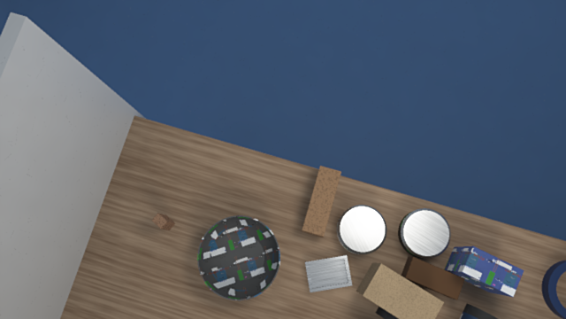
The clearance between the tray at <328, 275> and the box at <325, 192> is 4 cm.
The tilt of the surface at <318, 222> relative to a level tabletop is 0°.
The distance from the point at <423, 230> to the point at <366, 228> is 10 cm.
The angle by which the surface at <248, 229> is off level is 42°.
